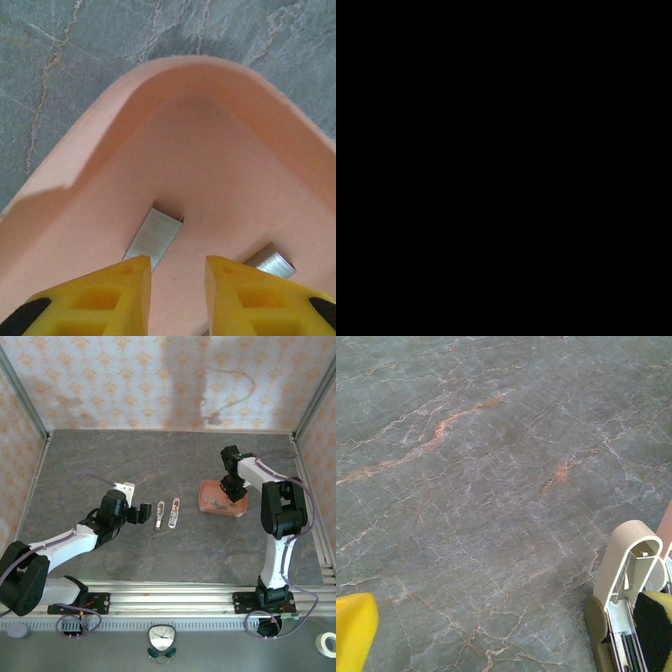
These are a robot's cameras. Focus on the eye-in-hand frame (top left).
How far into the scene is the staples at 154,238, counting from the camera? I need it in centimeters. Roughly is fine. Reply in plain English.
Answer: The camera sees the staples at 154,238 at a depth of 10 cm.
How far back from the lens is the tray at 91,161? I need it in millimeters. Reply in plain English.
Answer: The tray at 91,161 lies at roughly 97 mm from the camera.
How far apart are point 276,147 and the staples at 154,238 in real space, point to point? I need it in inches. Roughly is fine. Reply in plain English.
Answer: Between point 276,147 and the staples at 154,238, the distance is 2 in.
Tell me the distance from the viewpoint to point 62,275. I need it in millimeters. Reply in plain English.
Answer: The camera is separated from point 62,275 by 115 mm.
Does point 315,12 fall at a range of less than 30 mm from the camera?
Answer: No
